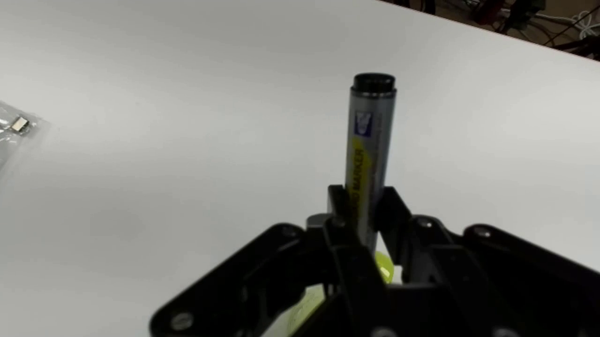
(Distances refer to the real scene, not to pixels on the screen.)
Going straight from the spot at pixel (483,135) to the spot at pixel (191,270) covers 34 centimetres.
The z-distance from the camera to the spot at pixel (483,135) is 39 centimetres.
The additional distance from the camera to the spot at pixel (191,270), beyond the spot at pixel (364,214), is 17 centimetres.
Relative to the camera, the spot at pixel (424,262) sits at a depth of 11 centimetres.
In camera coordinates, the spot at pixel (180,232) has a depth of 33 centimetres.
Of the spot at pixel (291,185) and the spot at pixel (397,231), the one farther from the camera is the spot at pixel (291,185).
